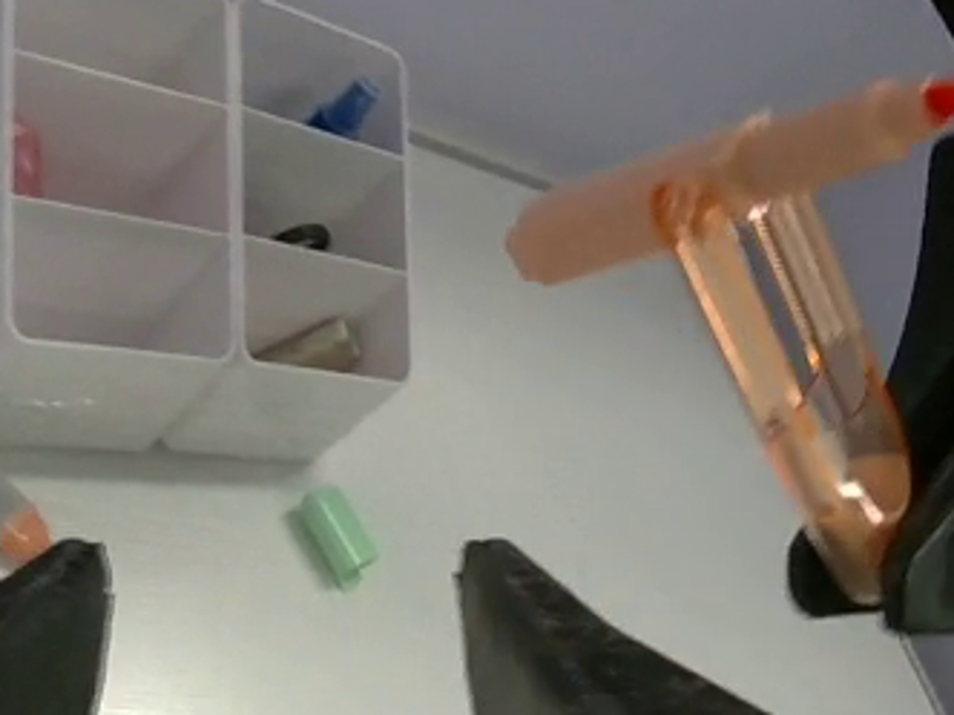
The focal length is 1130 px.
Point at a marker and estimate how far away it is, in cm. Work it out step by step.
Pixel: (590, 225)
Edge pixels: (735, 127), (762, 202)
Apparent span = √((762 - 735)² + (202 - 127)²) = 80 px
True span ≈ 1.1 cm
Distance from the camera = focal length · true span / apparent span = 1130 · 1.1 / 80 = 15.5 cm
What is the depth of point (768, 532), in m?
0.744
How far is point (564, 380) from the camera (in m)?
0.703
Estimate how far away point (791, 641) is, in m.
0.687
